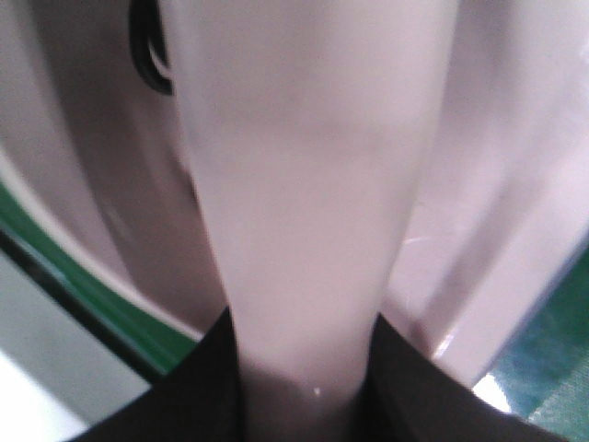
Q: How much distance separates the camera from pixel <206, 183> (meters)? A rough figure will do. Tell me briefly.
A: Around 0.08 m.
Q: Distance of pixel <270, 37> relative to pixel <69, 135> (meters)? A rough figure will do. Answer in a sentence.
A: I get 0.09 m.
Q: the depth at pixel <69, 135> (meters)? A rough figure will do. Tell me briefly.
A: Close to 0.13 m.
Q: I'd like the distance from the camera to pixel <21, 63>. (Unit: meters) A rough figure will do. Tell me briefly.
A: Approximately 0.12 m.
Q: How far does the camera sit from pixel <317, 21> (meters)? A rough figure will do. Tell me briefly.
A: Roughly 0.07 m from the viewpoint.
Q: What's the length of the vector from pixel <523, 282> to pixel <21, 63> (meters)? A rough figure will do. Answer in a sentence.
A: It comes to 0.16 m.
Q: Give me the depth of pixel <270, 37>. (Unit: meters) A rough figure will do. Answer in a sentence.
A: Its depth is about 0.07 m.
